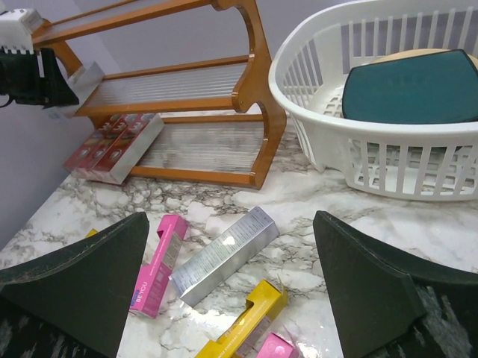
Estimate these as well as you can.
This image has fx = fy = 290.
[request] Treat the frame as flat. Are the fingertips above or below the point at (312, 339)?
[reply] above
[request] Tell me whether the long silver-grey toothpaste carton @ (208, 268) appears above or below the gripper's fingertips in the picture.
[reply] below
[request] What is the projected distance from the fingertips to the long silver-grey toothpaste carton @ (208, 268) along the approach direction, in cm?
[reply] 8.8cm
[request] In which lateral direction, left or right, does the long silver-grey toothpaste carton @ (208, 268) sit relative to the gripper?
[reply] left
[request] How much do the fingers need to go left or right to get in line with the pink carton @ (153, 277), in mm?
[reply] left 122mm
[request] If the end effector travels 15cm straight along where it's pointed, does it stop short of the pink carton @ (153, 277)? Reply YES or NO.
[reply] NO
